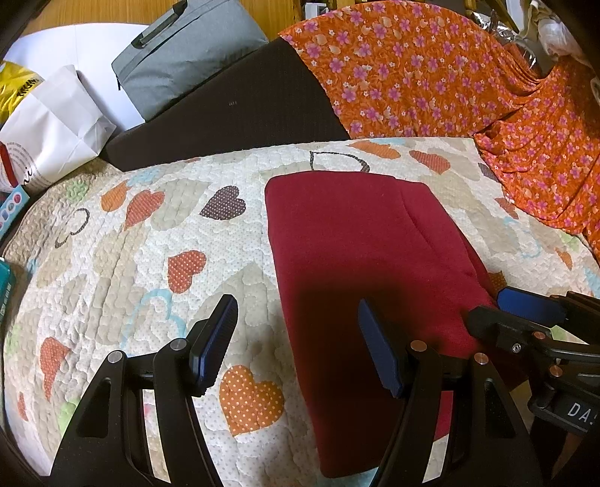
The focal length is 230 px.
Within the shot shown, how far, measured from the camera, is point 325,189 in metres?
0.223

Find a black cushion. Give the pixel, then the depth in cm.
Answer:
(233, 109), 43.3 cm

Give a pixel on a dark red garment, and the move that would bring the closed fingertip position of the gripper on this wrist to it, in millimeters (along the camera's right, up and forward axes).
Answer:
(356, 255), offset (46, 27, 41)

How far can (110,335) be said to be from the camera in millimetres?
191

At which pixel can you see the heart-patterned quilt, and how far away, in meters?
(150, 262), 0.267 meters

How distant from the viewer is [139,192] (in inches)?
14.52

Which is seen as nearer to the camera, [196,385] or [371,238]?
[196,385]

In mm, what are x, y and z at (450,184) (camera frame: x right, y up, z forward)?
(277, 110, 338)

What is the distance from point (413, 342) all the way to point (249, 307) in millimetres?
171

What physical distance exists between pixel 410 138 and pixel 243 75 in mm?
411

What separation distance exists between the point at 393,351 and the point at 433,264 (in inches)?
4.63

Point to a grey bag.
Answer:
[188,56]

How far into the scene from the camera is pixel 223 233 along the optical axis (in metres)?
0.293

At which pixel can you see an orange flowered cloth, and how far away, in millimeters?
[431,75], 373 millimeters

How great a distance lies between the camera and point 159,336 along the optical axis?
19.9 cm

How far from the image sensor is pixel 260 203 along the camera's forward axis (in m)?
0.327

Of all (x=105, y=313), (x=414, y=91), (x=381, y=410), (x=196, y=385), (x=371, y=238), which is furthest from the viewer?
(x=414, y=91)

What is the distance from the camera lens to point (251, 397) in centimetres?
15.6

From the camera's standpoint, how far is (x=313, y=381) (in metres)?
0.125

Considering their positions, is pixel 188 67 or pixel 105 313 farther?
pixel 188 67

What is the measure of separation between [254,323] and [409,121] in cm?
56.9

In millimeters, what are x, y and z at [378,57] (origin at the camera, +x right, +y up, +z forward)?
(176, 408, 354)
